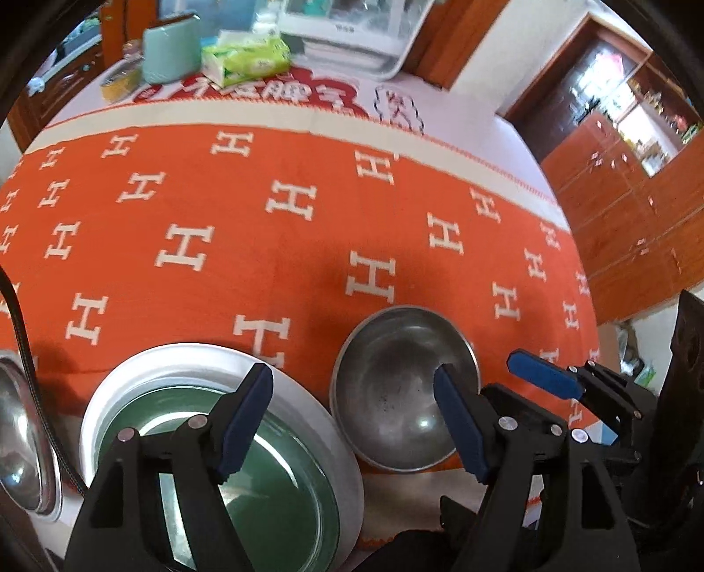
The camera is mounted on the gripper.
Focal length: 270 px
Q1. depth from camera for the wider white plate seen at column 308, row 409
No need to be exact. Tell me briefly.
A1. About 172 millimetres from the camera.

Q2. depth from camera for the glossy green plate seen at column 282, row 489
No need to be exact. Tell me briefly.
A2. About 140 millimetres from the camera.

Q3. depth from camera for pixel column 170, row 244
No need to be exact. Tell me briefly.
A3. About 198 millimetres from the camera.

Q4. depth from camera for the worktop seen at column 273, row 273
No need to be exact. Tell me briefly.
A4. About 218 millimetres from the camera.

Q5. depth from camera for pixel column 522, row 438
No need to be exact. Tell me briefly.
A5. About 64 millimetres from the camera.

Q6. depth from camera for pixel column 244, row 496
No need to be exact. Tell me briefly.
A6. About 138 millimetres from the camera.

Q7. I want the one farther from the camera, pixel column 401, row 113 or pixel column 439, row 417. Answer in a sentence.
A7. It's pixel column 401, row 113.

